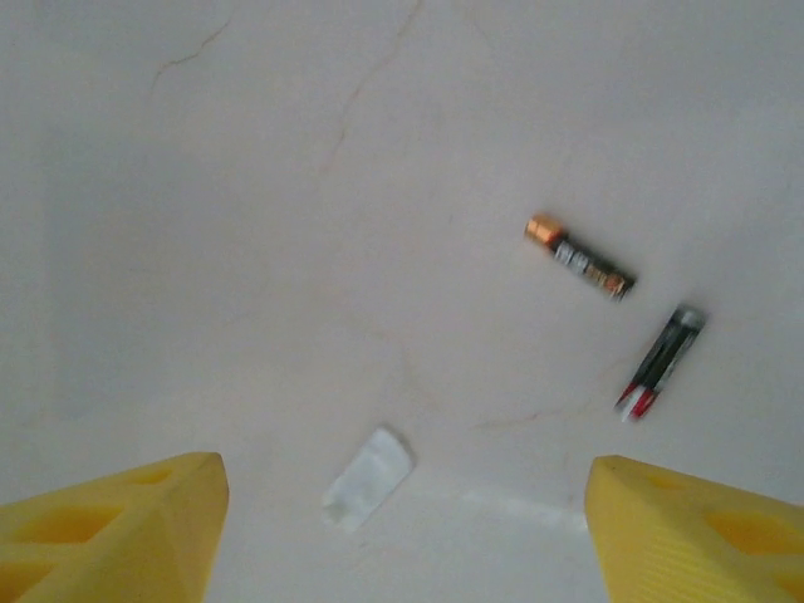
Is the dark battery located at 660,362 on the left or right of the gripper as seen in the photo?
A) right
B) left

A)

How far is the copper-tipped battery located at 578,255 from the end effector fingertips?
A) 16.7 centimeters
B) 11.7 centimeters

B)

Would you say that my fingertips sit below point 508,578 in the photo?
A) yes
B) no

B)

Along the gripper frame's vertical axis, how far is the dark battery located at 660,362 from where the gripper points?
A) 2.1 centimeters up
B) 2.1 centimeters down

B)

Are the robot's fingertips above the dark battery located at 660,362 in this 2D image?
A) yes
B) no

B)

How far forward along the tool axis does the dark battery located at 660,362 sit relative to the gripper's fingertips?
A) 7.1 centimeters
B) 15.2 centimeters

A)

